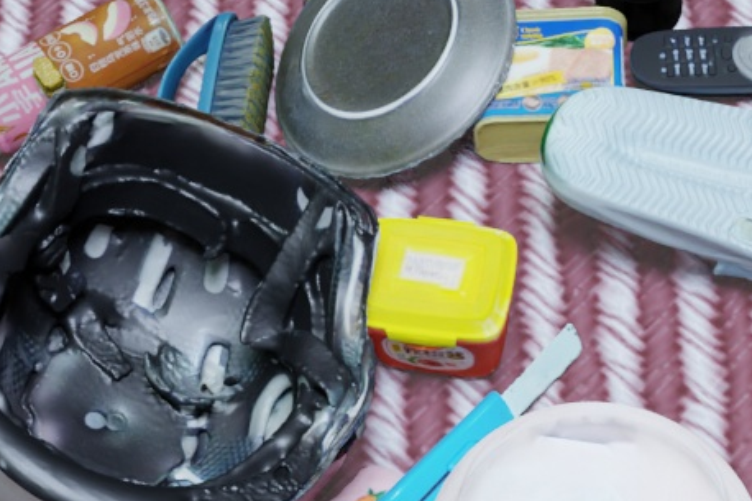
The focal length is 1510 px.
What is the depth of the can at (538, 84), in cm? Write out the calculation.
Endpoints: (533, 9), (533, 163)
Real size: about 9.9 cm
Apparent size = 163 - 9 = 154 px
Depth = focal length * real size / apparent size = 1510 * 9.9 / 154 = 97.1 cm
